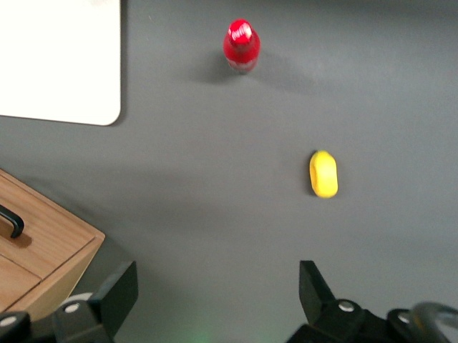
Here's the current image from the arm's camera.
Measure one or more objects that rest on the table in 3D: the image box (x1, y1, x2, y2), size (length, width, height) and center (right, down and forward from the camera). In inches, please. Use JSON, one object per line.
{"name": "red bottle", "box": [223, 19, 260, 73], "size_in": [1.7, 1.7, 7.2], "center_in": [0.8, -6.5, 15.5]}
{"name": "yellow computer mouse", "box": [310, 150, 338, 198], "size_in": [3.2, 1.7, 1.8], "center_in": [6.6, 0.1, 19.6]}

